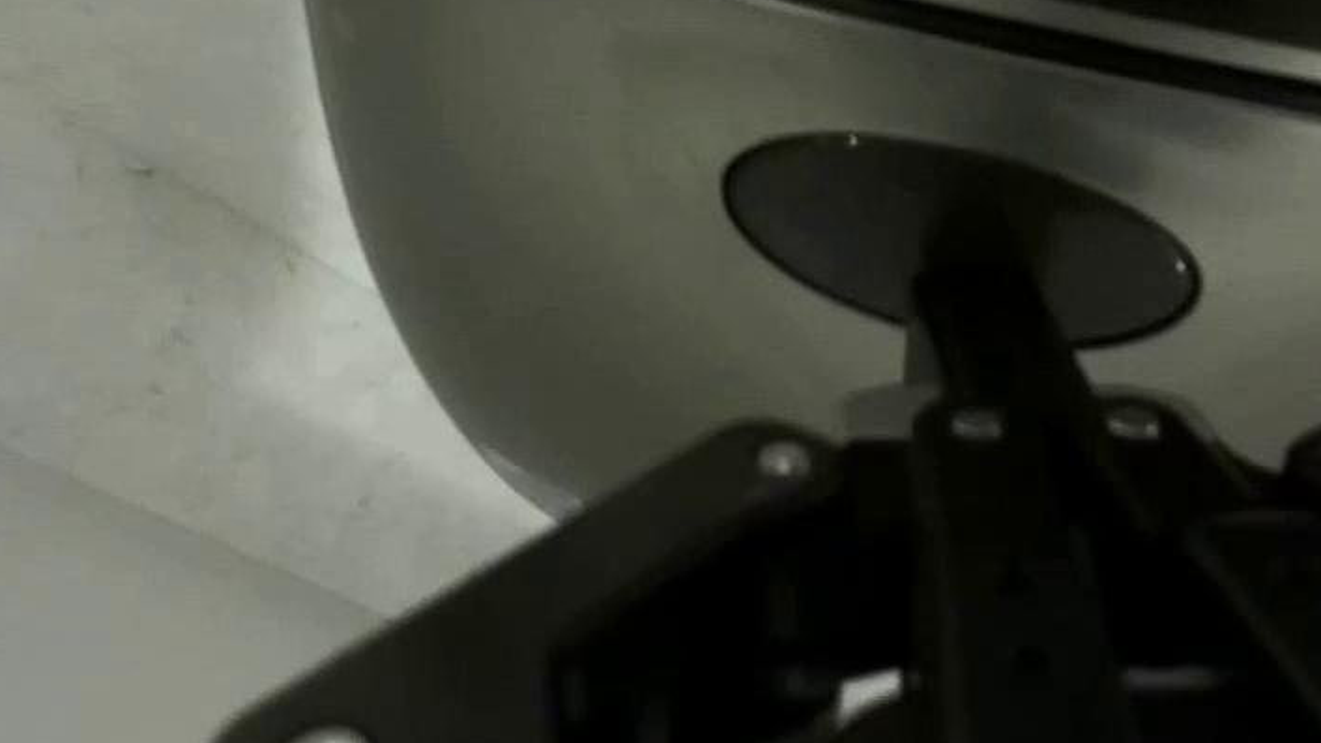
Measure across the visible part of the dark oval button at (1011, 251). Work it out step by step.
Real size ≈ 6.0 cm
Opposite edges: (723, 198), (1199, 286)
Size in the image = √((1199 − 723)² + (286 − 198)²) = 484 px
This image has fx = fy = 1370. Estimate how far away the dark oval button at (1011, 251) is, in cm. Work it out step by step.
Distance from the camera = focal length × real size ÷ size in the image = 1370 × 6.0 ÷ 484 = 17.0 cm
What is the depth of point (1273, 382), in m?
0.176
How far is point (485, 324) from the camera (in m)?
0.217
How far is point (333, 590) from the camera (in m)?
0.724
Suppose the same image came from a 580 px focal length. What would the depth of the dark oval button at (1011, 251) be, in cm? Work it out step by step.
Distance from the camera = focal length × real size ÷ size in the image = 580 × 6.0 ÷ 484 = 7.2 cm
